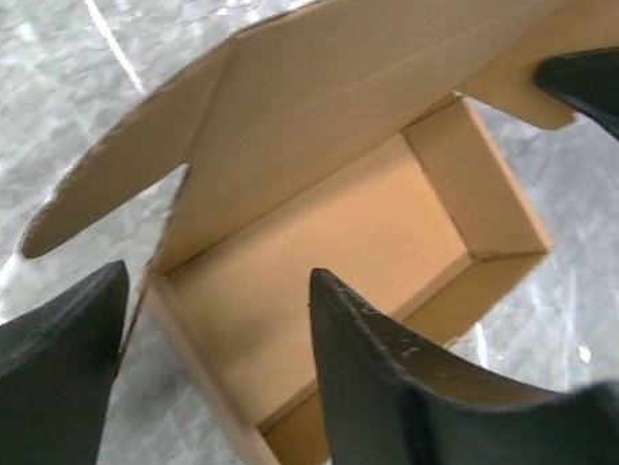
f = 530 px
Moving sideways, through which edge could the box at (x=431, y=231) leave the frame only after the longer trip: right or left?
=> left
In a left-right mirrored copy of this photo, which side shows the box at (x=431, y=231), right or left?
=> left
